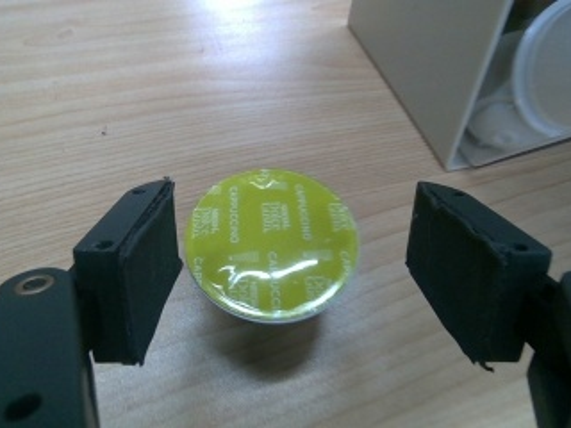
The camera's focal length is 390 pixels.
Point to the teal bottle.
not found

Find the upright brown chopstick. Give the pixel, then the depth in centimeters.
not found

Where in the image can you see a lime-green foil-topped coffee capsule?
(273,243)

